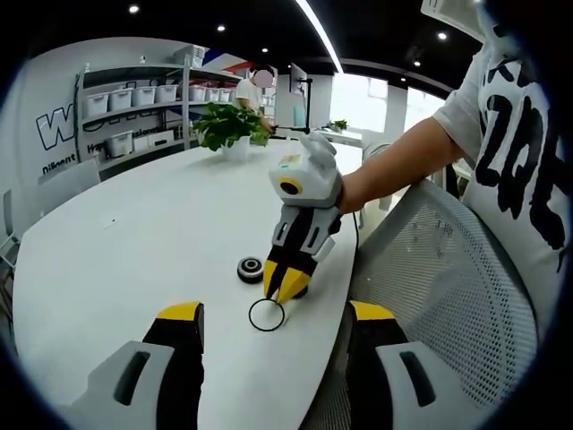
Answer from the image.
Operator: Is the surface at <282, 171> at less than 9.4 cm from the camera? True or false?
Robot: false
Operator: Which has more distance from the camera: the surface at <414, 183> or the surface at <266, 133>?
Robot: the surface at <266, 133>
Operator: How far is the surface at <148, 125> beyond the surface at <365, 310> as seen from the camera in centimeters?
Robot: about 193.1 cm
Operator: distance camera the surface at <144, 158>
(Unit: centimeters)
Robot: about 201.0 cm
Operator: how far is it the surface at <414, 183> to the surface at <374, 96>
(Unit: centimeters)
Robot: about 549.2 cm
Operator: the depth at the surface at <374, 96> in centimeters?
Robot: about 400.1 cm
